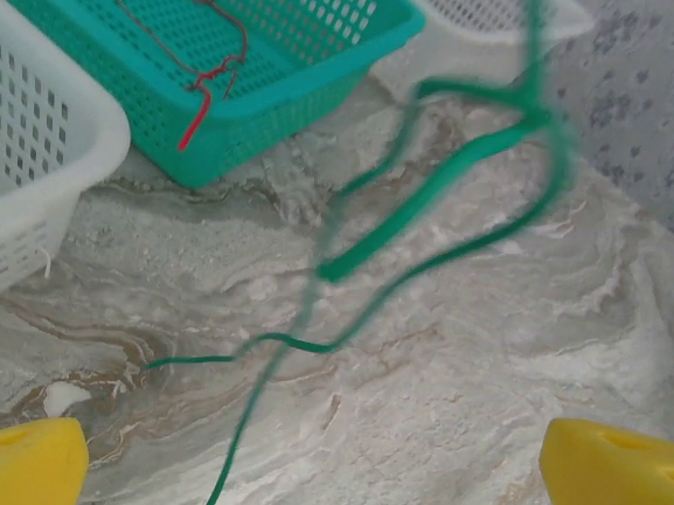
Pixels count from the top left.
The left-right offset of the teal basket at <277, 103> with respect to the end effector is 2.0 cm to the left.
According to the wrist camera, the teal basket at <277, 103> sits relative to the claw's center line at 4.7 cm up.
